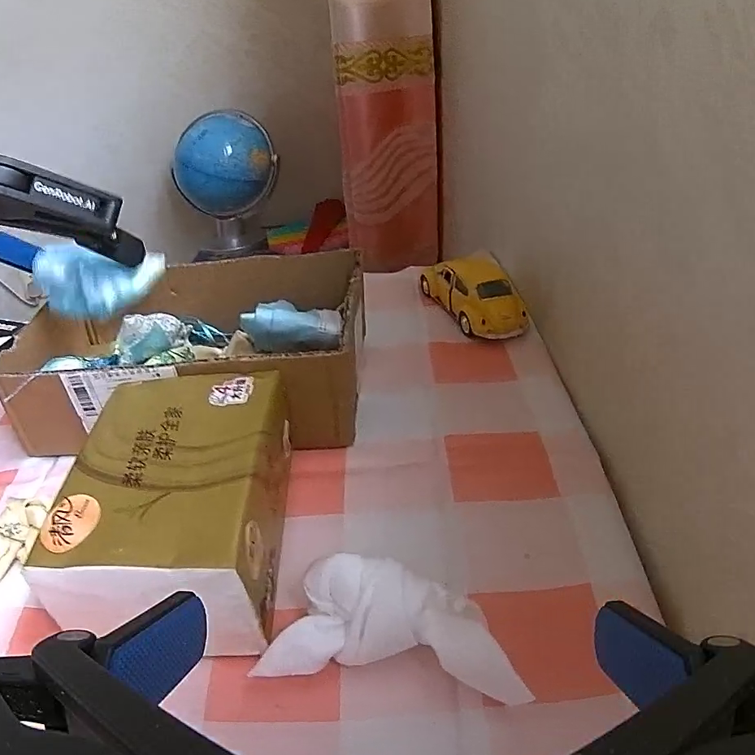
the yellow toy car width across:
0.05 m
